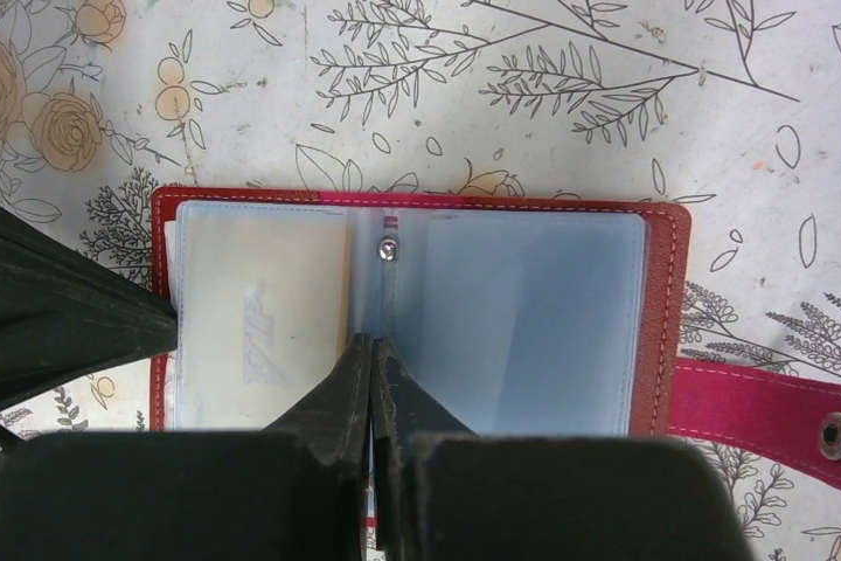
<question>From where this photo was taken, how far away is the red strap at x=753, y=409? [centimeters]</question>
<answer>13.1</answer>
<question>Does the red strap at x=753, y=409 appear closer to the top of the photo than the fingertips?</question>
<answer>no</answer>
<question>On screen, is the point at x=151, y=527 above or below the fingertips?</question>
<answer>below</answer>
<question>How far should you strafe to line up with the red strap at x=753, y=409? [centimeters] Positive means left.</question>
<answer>-10.0</answer>
